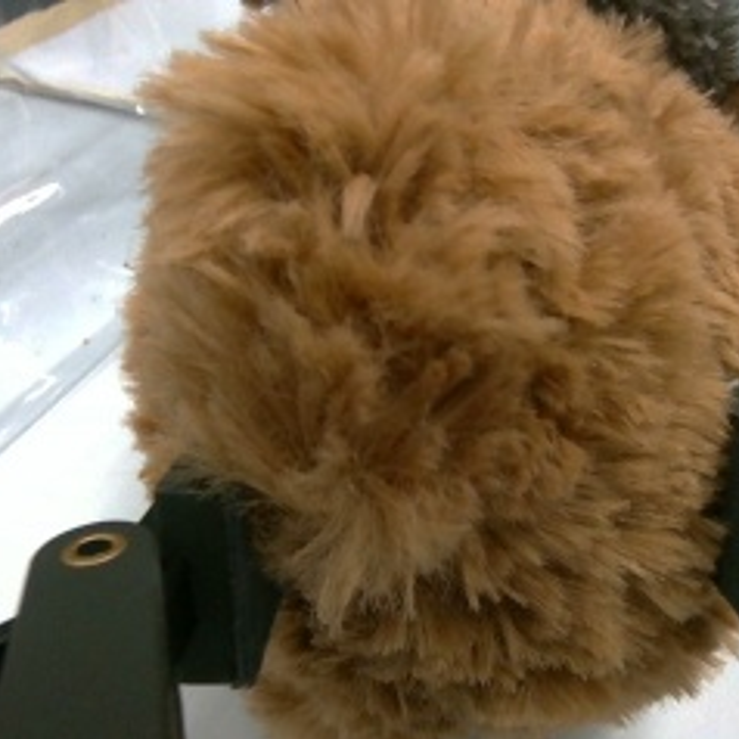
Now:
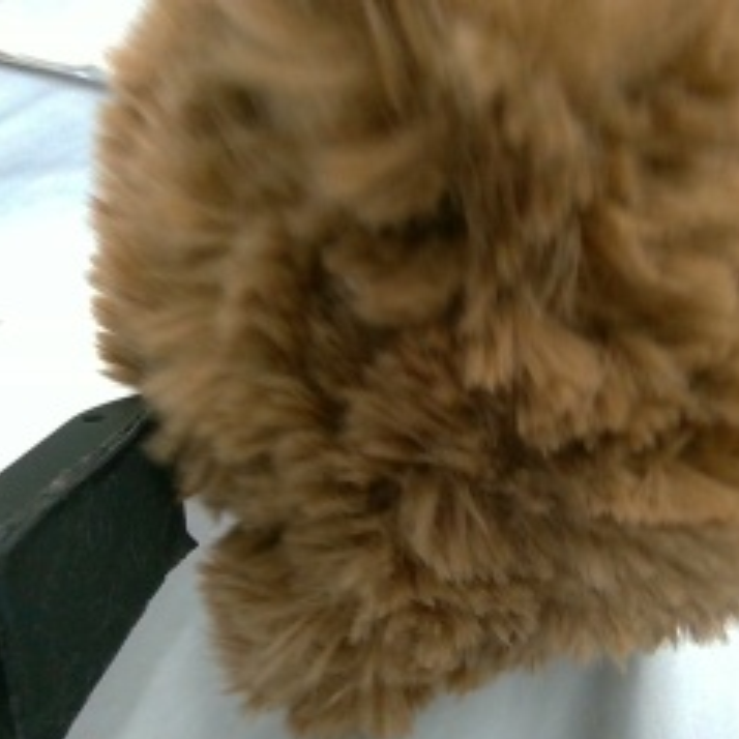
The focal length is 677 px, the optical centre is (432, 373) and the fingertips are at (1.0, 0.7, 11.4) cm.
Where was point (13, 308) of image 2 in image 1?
[97, 329]
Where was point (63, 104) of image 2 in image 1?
[126, 137]
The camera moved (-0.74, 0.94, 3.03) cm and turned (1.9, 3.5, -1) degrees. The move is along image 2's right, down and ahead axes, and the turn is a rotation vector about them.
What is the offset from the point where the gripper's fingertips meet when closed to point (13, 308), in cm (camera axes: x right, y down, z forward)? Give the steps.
Same point in image 1: (97, 329)
Lens distortion: small
With the camera's turn undone = (97, 329) rotated by (-1.9, -3.5, 1) degrees = (45, 344)
Parallax in y = 344 - 308 = 36 px
Pixels from centre = 344 - 373 = -29 px
Depth = (focal length * move down - pixels from centre * move ahead) / parallax = (677 * 0.94 - (-29) * 3.03) / 36 = (636.38 - (-87.87)) / 36 = 724.25 / 36 = 20.1 cm
Right of the camera = (x - centre x) * depth / focal length = (13 - 432) * 20.1 / 677 = -12.4 cm
Down from the camera = (y - centre y) * depth / focal length = (308 - 373) * 20.1 / 677 = -1.9 cm
From the fingertips = (right, down, depth) - fingertips = (-12.4, -1.9, 20.1) - (1.0, 0.7, 11.4) = (-13.4, -2.6, 8.7) cm
Would the fingertips close on that exact spot? no
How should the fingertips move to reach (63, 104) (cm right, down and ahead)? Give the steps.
Same point in image 1: (126, 137)
Lens distortion: small
With the camera's turn undone = (126, 137) rotated by (-1.9, -3.5, 1) degrees = (83, 150)
Parallax in y = 150 - 104 = 46 px
Pixels from centre = 150 - 373 = -223 px
Depth = (focal length * move down - pixels from centre * move ahead) / parallax = (677 * 0.94 - (-223) * 3.03) / 46 = (636.38 - (-675.69)) / 46 = 1312.07 / 46 = 28.5 cm
Right of the camera ≈ -15.7 cm
Down from the camera ≈ -11.5 cm
From the fingertips = (right, down, depth) - fingertips = (-15.7, -11.5, 28.5) - (1.0, 0.7, 11.4) = (-16.7, -12.2, 17.1) cm
Would the fingertips close on that exact spot? no
